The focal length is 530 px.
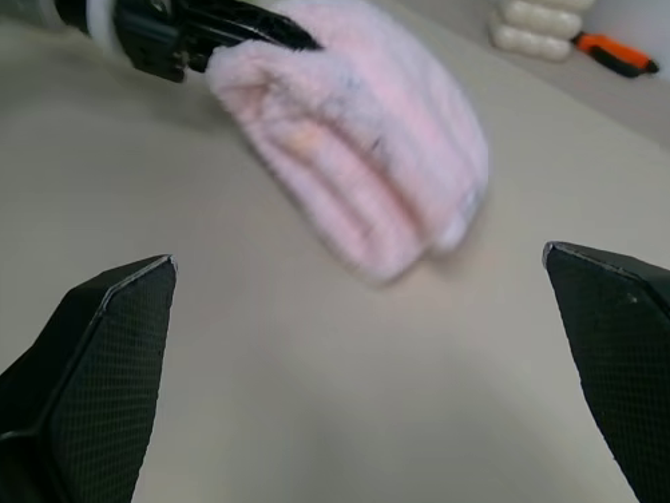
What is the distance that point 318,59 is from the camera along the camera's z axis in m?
0.270

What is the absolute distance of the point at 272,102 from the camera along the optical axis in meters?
0.278

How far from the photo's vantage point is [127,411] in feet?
0.246

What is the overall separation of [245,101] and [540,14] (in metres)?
0.439

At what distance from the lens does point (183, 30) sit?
27.9cm

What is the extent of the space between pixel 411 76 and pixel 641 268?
24.5 centimetres

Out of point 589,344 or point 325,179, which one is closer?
point 589,344

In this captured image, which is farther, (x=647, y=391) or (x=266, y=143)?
(x=266, y=143)

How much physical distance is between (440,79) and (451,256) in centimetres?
11.9

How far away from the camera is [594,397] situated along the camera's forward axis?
88 mm

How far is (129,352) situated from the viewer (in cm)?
7.7

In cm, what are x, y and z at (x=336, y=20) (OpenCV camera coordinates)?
(0.1, -13.5, 30.5)

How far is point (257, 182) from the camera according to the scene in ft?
1.008

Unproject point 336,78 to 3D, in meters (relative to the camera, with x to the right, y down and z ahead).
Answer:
(0.001, -0.088, 0.267)

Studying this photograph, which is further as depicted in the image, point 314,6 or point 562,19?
point 562,19

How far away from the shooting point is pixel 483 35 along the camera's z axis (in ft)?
2.059

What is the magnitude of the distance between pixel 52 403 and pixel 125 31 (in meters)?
0.272
